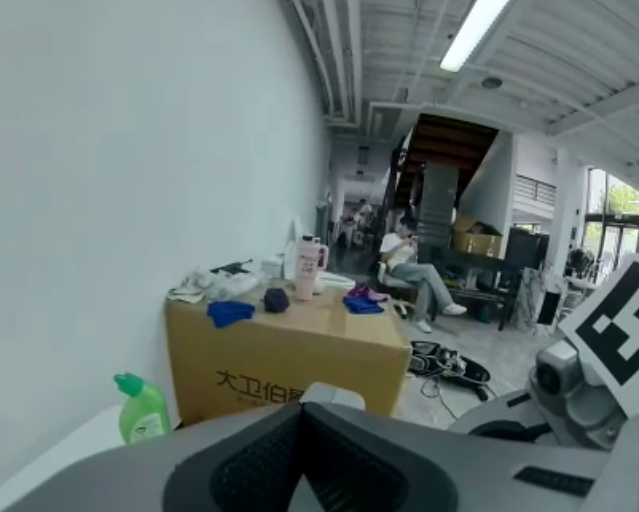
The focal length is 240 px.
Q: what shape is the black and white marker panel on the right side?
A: it looks like a flat square, tilted at an angle.
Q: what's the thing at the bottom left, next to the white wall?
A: it's a green plastic bottle with a darker green cap.
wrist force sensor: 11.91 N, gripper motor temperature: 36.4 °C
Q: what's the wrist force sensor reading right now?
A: 11.91 N
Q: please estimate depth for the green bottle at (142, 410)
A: around 25.9 cm
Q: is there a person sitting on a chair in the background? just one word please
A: yes
